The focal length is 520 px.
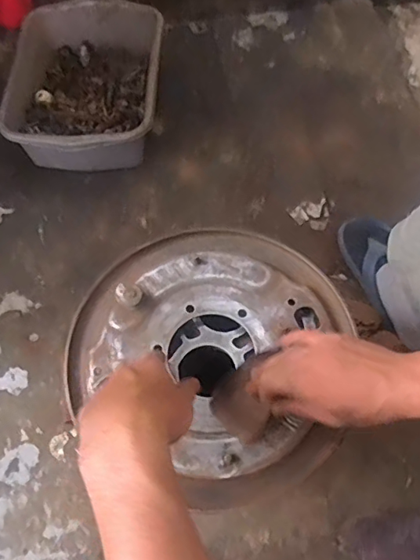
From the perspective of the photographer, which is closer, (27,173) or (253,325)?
(253,325)

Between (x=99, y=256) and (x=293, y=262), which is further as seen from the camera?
(x=99, y=256)

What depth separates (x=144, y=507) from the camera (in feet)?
0.85

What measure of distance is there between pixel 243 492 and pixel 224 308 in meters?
0.19

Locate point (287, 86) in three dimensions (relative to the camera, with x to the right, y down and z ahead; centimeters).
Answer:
(15.9, -39.4, 108.8)

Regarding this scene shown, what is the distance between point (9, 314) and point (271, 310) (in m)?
0.49

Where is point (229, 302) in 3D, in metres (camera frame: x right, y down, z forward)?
(0.021, 0.025, 0.568)

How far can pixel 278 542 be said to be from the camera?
0.70 m

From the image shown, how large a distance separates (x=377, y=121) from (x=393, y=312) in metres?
0.46

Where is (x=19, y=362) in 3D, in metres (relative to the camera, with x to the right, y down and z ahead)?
(-0.303, 0.132, 0.818)

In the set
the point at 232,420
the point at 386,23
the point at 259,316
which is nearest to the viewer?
the point at 232,420

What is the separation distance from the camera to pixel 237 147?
1.02m

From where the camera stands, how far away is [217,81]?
107.6 cm

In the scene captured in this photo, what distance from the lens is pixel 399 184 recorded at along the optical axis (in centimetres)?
99.1

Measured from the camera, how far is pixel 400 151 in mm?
1029

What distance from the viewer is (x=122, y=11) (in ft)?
3.26

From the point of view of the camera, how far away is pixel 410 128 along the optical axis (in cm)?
104.8

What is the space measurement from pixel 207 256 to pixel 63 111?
510mm

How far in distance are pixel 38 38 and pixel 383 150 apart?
69.9 cm

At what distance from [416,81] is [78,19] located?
692 millimetres

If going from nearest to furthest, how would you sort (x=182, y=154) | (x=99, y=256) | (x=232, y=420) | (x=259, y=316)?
1. (x=232, y=420)
2. (x=259, y=316)
3. (x=99, y=256)
4. (x=182, y=154)

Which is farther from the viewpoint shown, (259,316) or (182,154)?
(182,154)

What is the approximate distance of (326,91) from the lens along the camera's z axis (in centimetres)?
108.2
